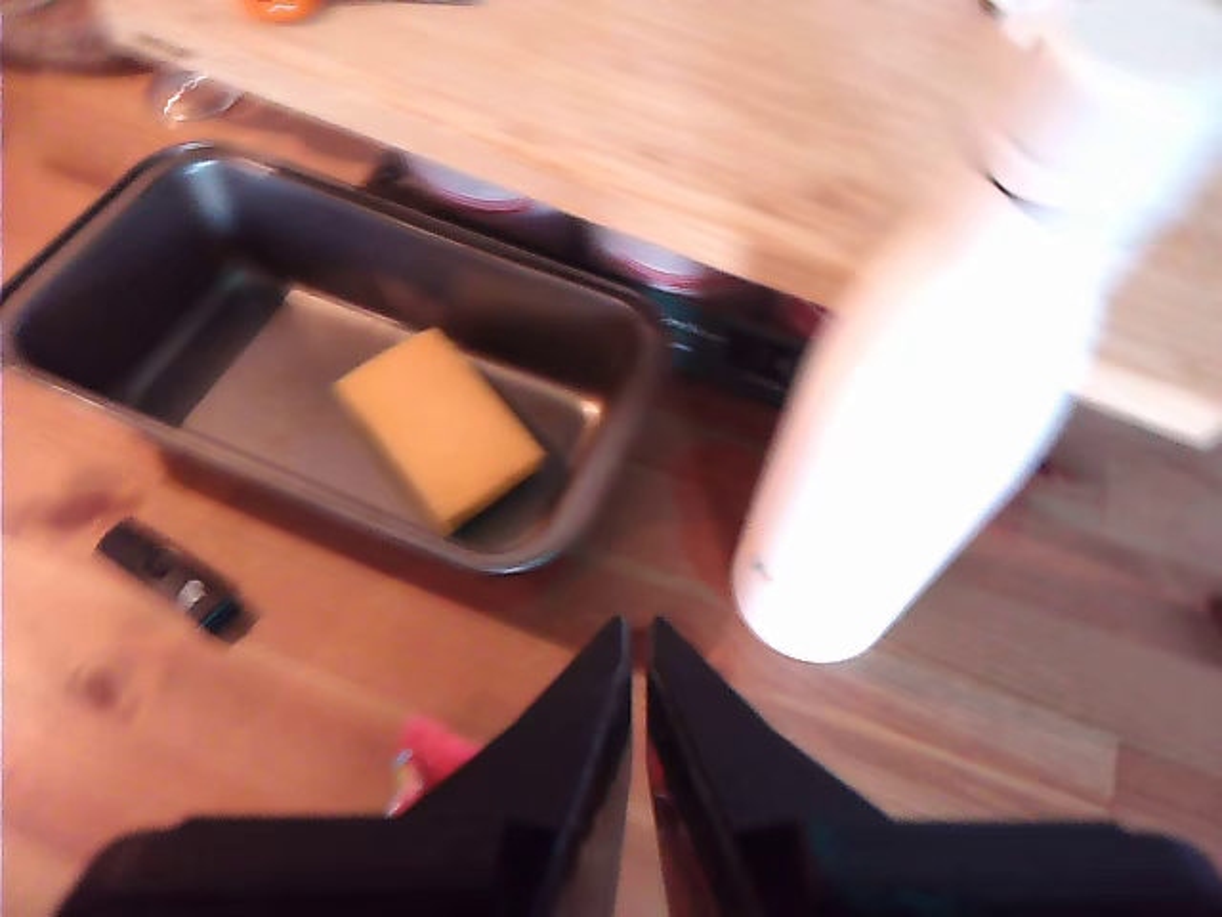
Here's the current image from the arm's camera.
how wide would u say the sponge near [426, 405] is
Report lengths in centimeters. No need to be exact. 6 cm
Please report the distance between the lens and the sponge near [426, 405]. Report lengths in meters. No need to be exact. 0.41 m
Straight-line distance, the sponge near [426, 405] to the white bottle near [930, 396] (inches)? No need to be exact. 10 in
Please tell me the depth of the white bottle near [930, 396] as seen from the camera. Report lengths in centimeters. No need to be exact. 23 cm
